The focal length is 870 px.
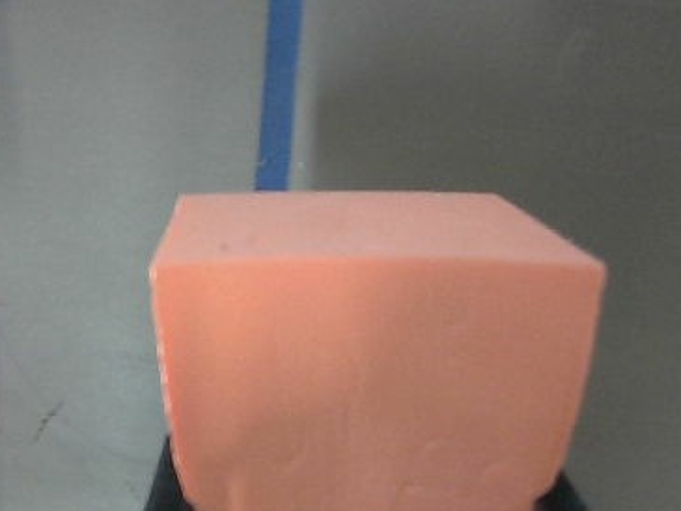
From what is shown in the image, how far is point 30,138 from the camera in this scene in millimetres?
267

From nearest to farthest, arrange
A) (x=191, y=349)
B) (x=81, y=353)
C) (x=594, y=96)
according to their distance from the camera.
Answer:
(x=191, y=349)
(x=594, y=96)
(x=81, y=353)

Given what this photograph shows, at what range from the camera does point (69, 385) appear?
284 millimetres

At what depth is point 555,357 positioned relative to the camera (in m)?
0.123

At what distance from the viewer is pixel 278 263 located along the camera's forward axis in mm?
115

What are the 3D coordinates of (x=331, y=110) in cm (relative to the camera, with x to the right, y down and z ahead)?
(-0.3, -4.3, 26.0)

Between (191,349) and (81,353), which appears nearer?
(191,349)

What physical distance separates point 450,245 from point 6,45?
0.621 ft

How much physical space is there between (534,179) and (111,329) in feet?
0.460

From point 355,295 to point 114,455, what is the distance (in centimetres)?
19.8

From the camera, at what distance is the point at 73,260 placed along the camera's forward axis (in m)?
0.275

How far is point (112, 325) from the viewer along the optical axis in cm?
27.9

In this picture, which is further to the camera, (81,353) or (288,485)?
(81,353)

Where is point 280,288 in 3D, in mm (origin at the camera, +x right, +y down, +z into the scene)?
(-8, 4, 116)

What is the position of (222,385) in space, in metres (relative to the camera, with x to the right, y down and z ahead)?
(-0.016, 0.018, 0.120)

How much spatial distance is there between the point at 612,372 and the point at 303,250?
7.12 inches

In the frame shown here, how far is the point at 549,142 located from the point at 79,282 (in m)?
0.151

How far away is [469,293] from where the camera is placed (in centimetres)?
11.9

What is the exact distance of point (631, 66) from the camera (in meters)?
0.253

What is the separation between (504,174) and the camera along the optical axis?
0.261 meters

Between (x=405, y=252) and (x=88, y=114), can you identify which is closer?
(x=405, y=252)

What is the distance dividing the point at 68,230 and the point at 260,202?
13.4 cm

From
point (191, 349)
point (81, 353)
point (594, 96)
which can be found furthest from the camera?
point (81, 353)
